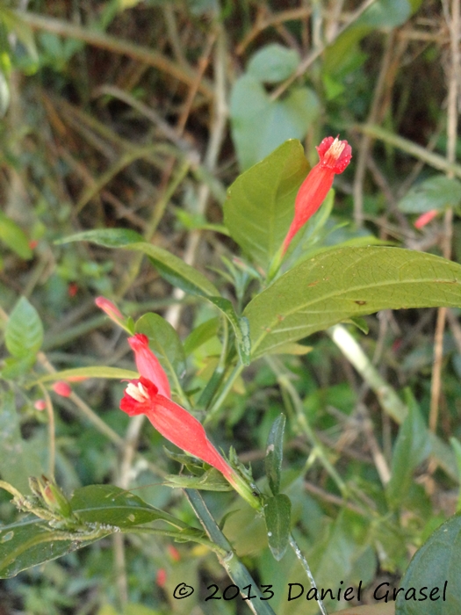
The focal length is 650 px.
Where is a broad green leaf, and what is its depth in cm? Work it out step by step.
Pixel: (175, 276)
Edges: (85, 232), (248, 334)
Apparent span = sqrt((248 - 85)**2 + (334 - 232)**2) = 192 px
True span ~ 4.0 cm
Distance = focal length * true span / apparent span = 650 * 4.0 / 192 = 13.5 cm
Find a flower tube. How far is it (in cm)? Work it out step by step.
Pixel: (318, 183)
Edges: (282, 252), (342, 141)
Apparent span = sqrt((342 - 282)**2 + (252 - 141)**2) = 126 px
True span ~ 2.5 cm
Distance = focal length * true span / apparent span = 650 * 2.5 / 126 = 12.9 cm
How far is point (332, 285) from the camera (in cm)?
11.5
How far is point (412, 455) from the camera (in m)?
0.196
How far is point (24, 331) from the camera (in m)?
0.172
